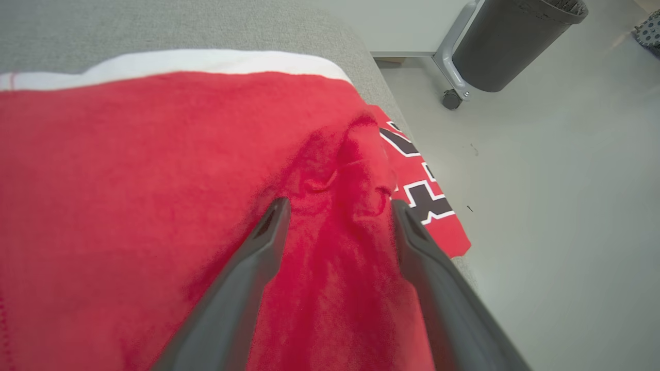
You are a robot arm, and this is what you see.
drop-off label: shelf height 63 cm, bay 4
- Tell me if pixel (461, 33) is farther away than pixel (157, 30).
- yes
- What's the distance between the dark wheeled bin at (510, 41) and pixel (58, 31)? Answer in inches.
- 40.3 inches
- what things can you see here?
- red and white cloth, gripper fingers, grey surface, dark bin, caster wheel, floor
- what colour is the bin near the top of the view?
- the bin is dark grey, close to black.
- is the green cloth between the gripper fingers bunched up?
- it is bunched up, but the cloth is red, not green.
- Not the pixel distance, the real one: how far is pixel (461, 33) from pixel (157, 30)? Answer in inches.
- 36.4 inches
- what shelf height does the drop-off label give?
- the label gives a shelf height of 63 cm.
